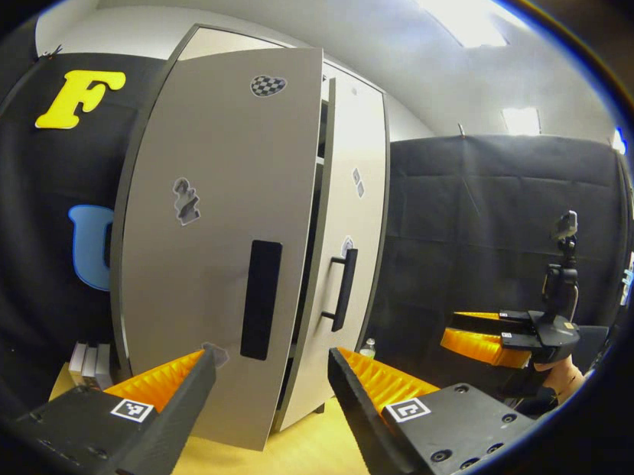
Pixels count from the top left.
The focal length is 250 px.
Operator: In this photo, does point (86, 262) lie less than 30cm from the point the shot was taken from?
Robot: No.
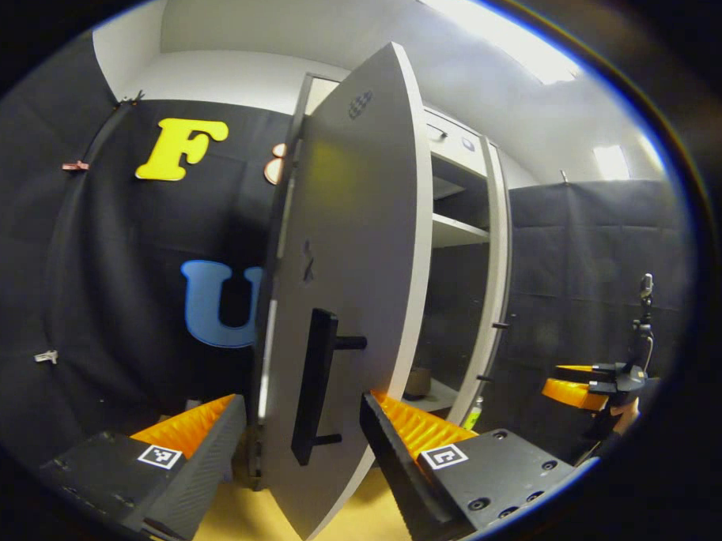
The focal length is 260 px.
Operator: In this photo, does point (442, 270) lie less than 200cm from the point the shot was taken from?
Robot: Yes.
